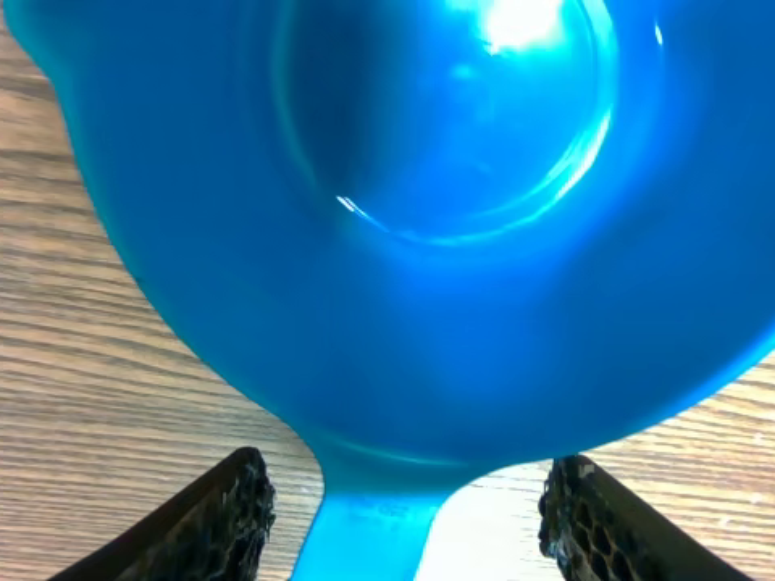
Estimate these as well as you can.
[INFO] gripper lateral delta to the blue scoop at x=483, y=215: 14 mm right
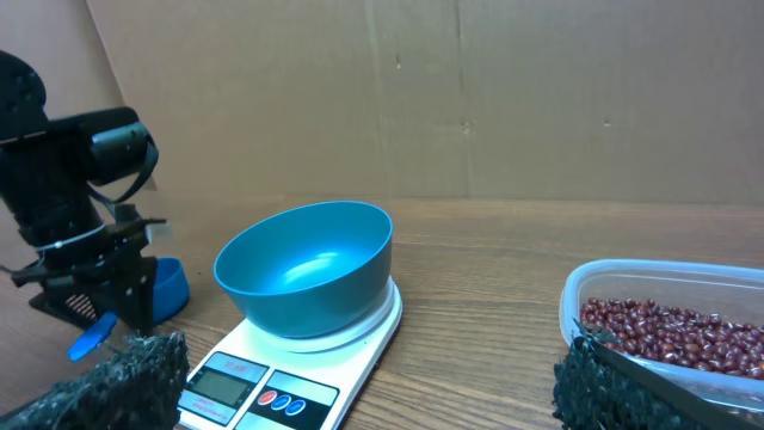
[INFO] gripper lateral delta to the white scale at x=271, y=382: 89 mm left
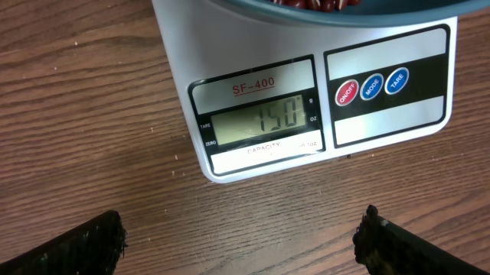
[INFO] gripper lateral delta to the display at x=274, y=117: 17 mm right
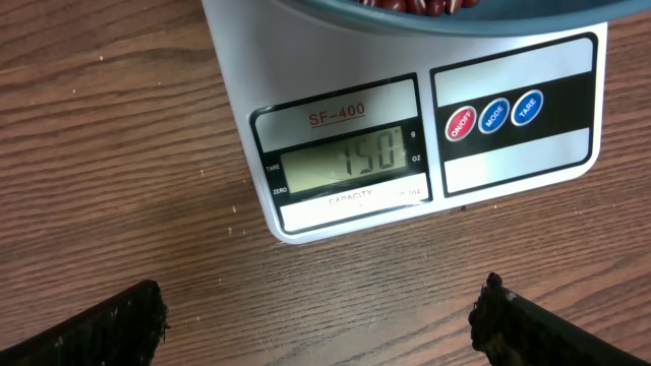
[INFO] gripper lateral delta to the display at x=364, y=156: 17 mm right
